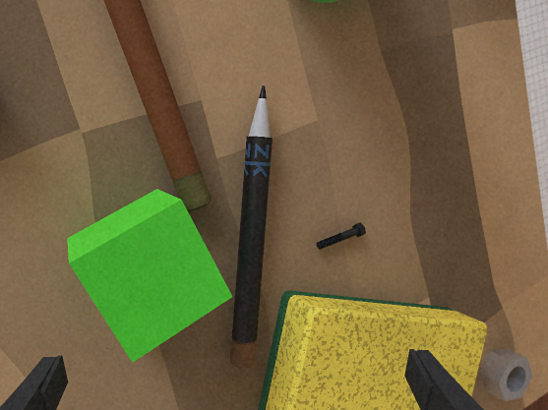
How long is a straight line from the fingertips to the marker at (152, 84)? A rough figure will do.
105 millimeters
Can you tell me the distance from the gripper's fingers to the marker at (252, 237)? A rough figure will do.
65 millimeters
Is the bolt at (342, 236) located on the left relative to the gripper in this image? Write 1 for yes and 0 for no.
0
How much more forward travel do the fingers need to be level with the bolt at (342, 236)? A rough figure will do.
85 millimeters
Q: Based on the wrist camera image, which vertical direction must the end effector shift to point directly at the block at (148, 271)?
up
